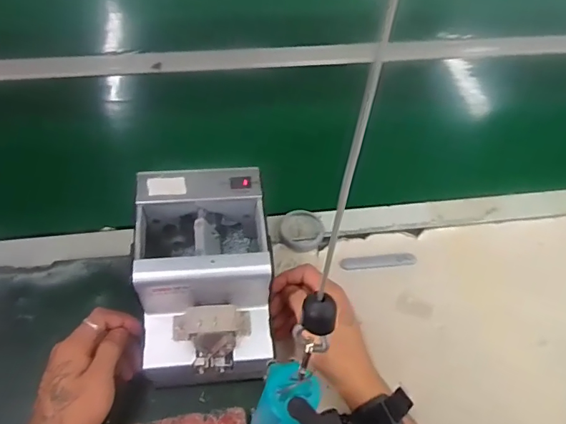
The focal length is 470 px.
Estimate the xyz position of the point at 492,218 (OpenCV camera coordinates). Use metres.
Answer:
(0.288, 0.010, 0.658)

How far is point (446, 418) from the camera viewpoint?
0.501 m

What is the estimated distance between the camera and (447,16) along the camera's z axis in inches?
70.88

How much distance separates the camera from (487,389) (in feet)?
1.691

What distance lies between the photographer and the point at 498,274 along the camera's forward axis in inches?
23.06

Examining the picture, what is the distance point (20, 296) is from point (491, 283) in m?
0.554

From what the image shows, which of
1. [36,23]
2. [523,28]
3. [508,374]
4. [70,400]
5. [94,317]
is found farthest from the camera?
[523,28]

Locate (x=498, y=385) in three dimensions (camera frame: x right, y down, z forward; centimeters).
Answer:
(23.6, 19.1, 51.8)

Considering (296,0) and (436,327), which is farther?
(296,0)

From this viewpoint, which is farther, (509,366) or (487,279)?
(487,279)

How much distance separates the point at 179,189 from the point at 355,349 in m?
0.238

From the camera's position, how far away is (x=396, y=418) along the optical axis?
0.425m

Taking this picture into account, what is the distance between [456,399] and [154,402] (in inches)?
12.78

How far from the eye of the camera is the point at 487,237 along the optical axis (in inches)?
24.06

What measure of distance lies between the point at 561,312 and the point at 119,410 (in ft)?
1.688

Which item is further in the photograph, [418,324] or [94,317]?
[418,324]

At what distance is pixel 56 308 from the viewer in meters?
0.543

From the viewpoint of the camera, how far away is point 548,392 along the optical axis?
51.8cm

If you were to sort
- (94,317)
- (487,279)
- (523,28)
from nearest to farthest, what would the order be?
(94,317) < (487,279) < (523,28)

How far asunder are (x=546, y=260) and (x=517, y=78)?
3.137 feet

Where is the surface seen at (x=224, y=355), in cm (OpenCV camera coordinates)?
(-5.6, 13.6, 44.0)

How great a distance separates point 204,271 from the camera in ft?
1.372

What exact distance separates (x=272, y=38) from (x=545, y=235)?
1291 millimetres
